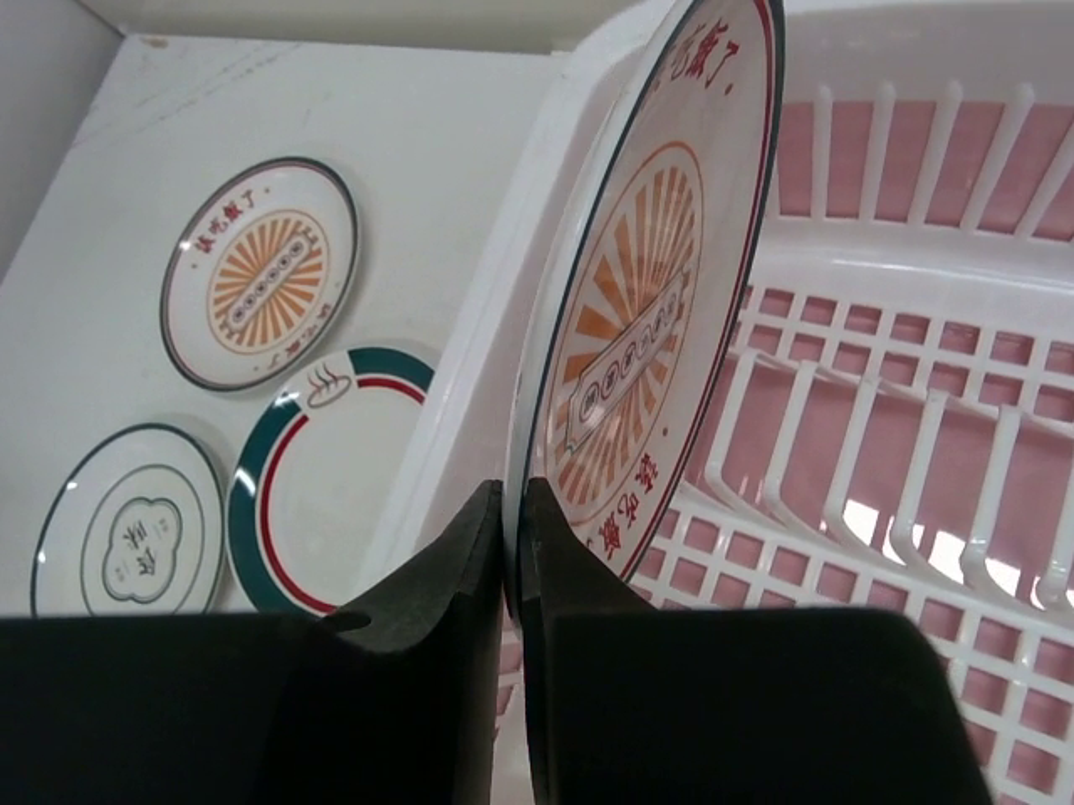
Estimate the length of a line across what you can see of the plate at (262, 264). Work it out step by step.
Actual size ≈ 17.8 cm
Edges: (202, 387), (314, 162)
Size in pixels = √((314 - 202)² + (387 - 162)²) = 251 px
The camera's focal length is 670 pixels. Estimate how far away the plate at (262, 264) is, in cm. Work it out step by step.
Depth = focal length · actual size / size in pixels = 670 · 17.8 / 251 = 47.5 cm
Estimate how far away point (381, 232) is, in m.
0.449
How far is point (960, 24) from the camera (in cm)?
19.4
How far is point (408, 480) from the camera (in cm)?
21.7
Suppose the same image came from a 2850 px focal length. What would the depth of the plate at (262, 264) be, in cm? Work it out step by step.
Depth = focal length · actual size / size in pixels = 2850 · 17.8 / 251 = 202.1 cm
